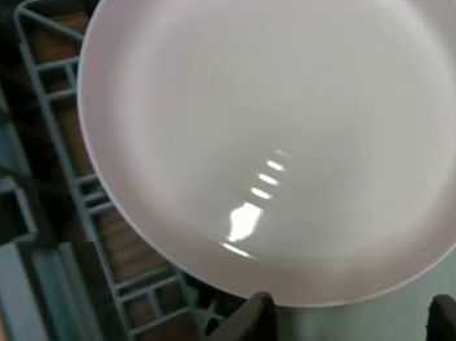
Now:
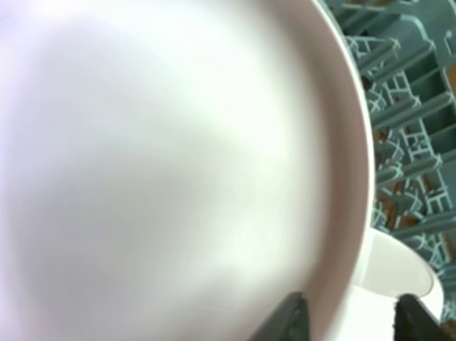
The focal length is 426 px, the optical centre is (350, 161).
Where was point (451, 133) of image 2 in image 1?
out of view
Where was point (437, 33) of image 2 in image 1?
out of view
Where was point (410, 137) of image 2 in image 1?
out of view
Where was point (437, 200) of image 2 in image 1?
out of view
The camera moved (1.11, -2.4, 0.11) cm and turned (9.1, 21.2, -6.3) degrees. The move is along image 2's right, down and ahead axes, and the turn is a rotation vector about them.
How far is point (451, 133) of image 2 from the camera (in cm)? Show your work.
Same point in image 1: out of view, so can't triangulate
Depth by eye ≈ 44.9 cm
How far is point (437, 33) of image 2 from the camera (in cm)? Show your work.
Same point in image 1: out of view, so can't triangulate
Depth by eye ≈ 43.9 cm
